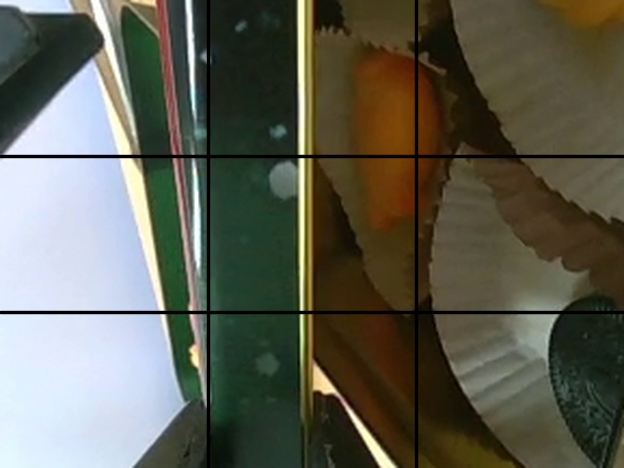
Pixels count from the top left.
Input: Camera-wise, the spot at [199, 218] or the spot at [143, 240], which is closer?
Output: the spot at [199, 218]
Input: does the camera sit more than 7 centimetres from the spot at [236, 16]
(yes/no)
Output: yes
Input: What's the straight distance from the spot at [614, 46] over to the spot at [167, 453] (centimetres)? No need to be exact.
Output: 12 centimetres
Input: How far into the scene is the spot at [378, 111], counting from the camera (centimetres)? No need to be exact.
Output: 23 centimetres
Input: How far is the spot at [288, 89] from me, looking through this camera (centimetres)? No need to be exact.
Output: 10 centimetres
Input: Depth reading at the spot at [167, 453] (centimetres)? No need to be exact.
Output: 11 centimetres
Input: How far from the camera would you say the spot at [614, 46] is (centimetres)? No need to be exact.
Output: 18 centimetres
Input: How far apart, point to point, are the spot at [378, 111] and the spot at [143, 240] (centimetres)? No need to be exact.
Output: 55 centimetres
